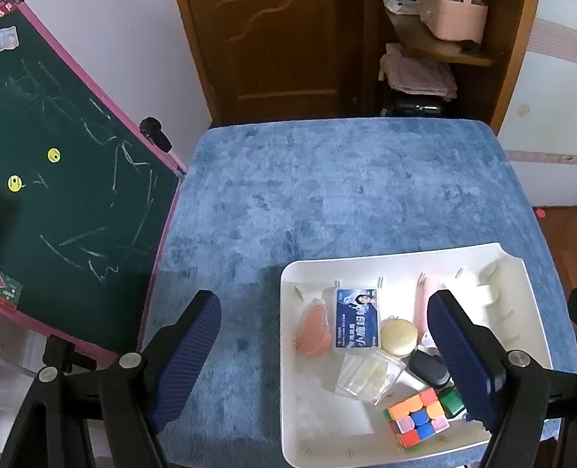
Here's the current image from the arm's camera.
**What's the depth of the spot at pixel 325,263 in this frame (cm)? Just the number.**
36.3

**How far does the spot at pixel 209,316 lie from the point of view of this shot (cm)? Just the number.**
11.2

**When you look at this picture and think about how far things are from the camera, which would you say is nearer, the spot at pixel 371,133 or the spot at pixel 327,57?**
spot at pixel 371,133

**Need the farther of the spot at pixel 514,70 and the spot at pixel 96,205 from the camera.**
spot at pixel 514,70

**What's the distance from my viewpoint to the spot at pixel 570,70 (cm)? Just the number.**
57.0

**need distance the spot at pixel 325,263 to the spot at pixel 209,316
Give it in cm. Just the number.**
26.1

